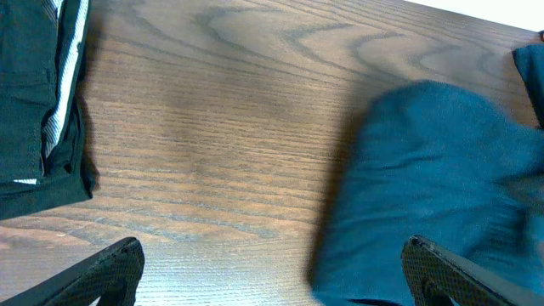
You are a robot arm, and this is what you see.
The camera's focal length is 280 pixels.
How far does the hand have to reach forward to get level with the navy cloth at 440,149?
211 mm.
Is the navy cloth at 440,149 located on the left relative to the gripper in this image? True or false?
False.
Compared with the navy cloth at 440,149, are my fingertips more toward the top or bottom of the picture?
Bottom.
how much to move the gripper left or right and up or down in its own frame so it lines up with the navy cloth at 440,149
Right: 188 mm, down: 60 mm.
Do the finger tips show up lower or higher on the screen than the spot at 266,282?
Higher.
